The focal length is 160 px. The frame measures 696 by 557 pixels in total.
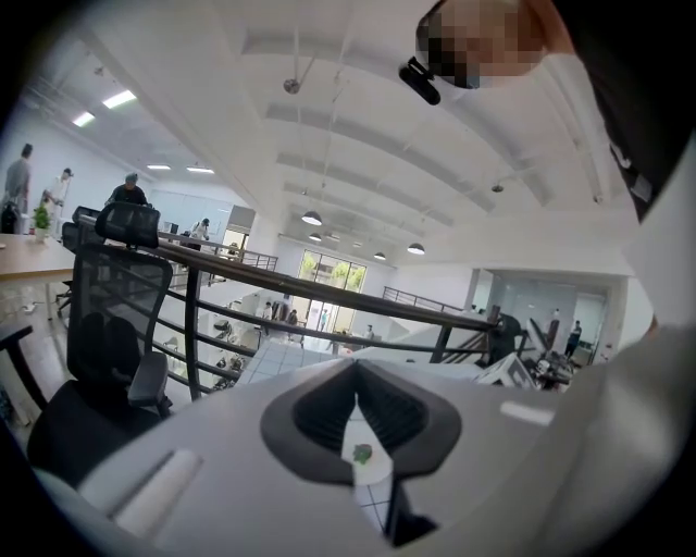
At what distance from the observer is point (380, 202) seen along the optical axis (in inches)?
190.46

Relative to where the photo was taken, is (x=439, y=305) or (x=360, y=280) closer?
(x=439, y=305)

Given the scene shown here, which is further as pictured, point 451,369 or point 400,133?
point 400,133

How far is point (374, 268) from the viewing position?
6.641 m

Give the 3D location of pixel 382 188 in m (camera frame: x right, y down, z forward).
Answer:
(0.868, -2.502, 4.203)

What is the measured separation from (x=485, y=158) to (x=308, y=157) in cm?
393.2

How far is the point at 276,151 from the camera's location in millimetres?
3412

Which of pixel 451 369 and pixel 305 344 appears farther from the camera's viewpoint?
pixel 305 344

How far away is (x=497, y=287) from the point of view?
4.323m

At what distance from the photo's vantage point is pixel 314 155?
11.309ft

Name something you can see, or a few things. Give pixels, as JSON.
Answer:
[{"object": "strawberry", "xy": [362, 455]}]

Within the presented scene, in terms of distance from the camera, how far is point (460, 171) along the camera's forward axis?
2698 millimetres

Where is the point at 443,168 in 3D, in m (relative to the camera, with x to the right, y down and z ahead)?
(1.956, -2.348, 2.833)

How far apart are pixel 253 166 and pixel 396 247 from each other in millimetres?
5769

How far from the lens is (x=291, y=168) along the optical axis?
12.829 feet

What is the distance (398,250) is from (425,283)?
2.038 meters

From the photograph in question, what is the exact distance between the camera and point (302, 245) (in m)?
6.328

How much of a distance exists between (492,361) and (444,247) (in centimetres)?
504.7
